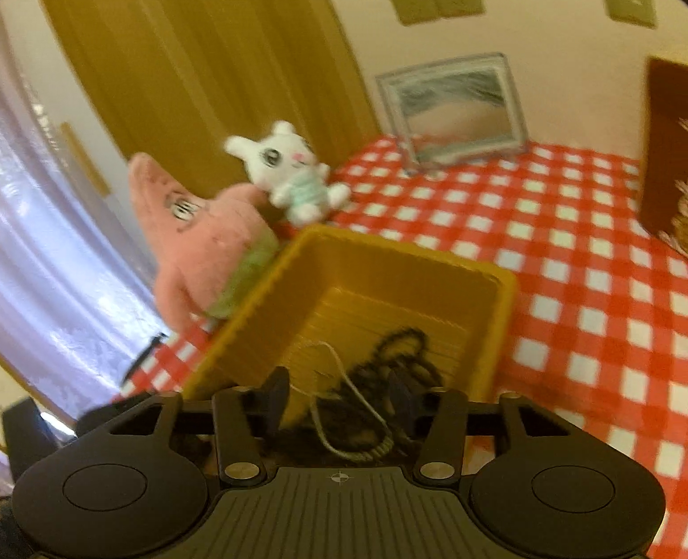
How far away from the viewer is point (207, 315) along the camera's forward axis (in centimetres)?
38.7

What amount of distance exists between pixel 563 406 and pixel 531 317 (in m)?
0.094

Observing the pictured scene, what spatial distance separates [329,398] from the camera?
26.7 cm

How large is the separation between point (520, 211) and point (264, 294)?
12.93 inches

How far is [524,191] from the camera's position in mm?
405

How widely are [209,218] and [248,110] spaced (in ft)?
0.724

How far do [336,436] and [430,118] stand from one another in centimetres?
45.8

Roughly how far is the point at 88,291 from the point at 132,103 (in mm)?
954

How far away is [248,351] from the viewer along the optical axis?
0.917ft

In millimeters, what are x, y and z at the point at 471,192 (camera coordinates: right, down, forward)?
(183, -126, 443)

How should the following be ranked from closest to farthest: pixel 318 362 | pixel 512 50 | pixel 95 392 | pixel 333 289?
pixel 318 362, pixel 333 289, pixel 512 50, pixel 95 392

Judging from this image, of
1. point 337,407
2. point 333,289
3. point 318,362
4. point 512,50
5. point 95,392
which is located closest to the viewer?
point 337,407

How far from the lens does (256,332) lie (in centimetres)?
28.6

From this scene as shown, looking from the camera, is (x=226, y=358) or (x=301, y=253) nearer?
(x=226, y=358)

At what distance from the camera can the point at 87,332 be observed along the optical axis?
976mm

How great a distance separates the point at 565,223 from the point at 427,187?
0.720 feet

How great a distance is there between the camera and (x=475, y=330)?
271mm

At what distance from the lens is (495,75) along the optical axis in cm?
40.9

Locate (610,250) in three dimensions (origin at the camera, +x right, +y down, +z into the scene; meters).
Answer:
(0.299, -0.037, 0.284)

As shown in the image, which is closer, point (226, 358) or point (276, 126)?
point (226, 358)

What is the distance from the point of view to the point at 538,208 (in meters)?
0.373

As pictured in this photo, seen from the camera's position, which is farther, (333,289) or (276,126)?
(276,126)

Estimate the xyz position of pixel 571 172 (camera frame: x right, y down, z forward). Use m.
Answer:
(0.345, -0.167, 0.400)
